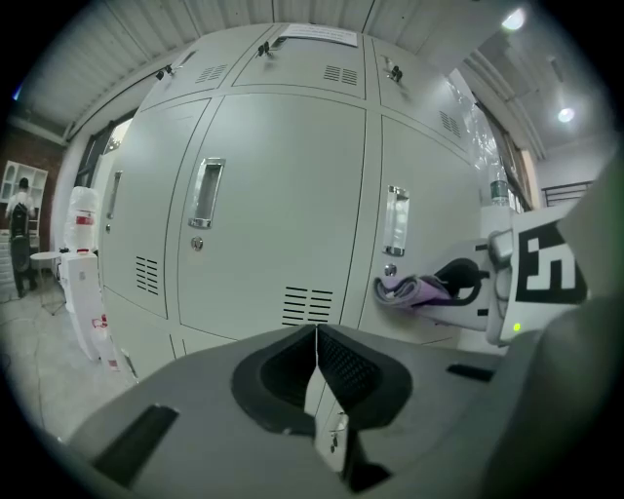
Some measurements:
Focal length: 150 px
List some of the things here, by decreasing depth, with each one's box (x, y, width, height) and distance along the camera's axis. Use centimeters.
1. gray metal locker: [360, 117, 120, 226]; 21.4 cm
2. gray metal locker: [178, 95, 187, 244]; 18.9 cm

